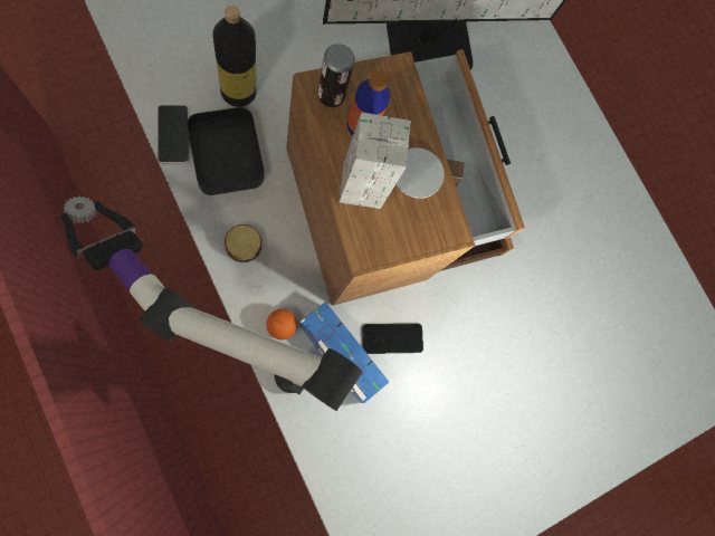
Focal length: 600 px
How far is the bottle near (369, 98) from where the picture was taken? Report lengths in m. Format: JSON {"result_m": 0.99}
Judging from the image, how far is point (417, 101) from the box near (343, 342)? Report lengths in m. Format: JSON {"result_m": 0.53}
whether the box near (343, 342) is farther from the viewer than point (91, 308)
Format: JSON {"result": false}
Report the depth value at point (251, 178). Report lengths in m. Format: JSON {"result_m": 1.43}
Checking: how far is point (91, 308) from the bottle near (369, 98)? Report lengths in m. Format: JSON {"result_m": 1.03}
